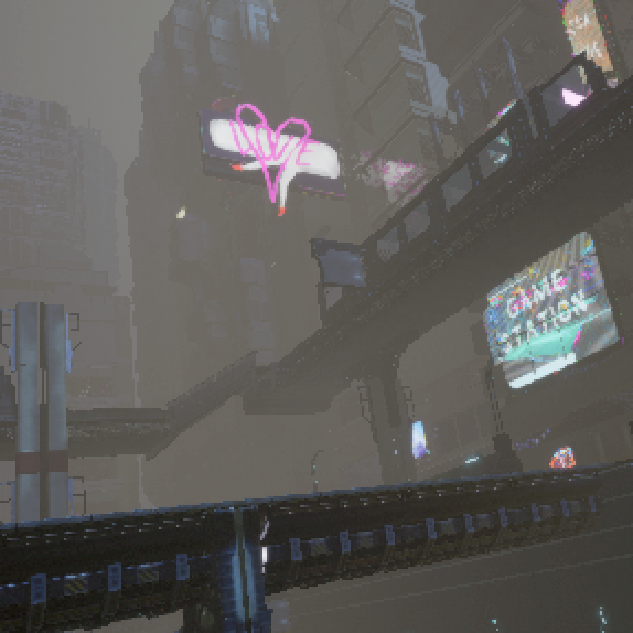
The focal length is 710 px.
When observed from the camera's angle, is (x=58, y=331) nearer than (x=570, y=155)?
No

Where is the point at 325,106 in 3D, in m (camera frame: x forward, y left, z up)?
(76.10, -1.68, 21.87)

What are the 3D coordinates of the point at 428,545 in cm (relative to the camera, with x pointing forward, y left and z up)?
(1887, -316, -627)

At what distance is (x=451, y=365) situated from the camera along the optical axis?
2140 inches

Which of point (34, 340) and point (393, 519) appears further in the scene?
point (34, 340)

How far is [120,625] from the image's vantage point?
6136cm

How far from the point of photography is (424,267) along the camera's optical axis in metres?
33.8

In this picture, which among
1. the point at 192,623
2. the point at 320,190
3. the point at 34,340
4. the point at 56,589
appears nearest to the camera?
the point at 56,589

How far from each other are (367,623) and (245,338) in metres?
48.9

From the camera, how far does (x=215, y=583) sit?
17081mm

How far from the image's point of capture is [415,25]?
66.4m

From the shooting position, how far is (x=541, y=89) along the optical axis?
27.3 meters

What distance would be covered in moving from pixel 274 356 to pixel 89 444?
4042 centimetres

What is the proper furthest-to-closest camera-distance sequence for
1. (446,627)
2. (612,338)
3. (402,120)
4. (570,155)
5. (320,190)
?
(320,190), (402,120), (612,338), (446,627), (570,155)

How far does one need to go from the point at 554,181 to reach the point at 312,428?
54.2 meters

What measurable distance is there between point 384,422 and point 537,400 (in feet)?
29.6

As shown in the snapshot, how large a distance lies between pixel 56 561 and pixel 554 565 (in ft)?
55.4

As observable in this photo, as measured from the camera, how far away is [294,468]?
76.8 meters

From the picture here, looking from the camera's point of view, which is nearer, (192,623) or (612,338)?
(192,623)

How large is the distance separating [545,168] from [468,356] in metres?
27.2

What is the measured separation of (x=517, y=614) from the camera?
2589cm

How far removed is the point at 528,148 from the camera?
2758cm

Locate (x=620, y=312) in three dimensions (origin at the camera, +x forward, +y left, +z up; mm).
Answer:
(34614, -16029, 265)
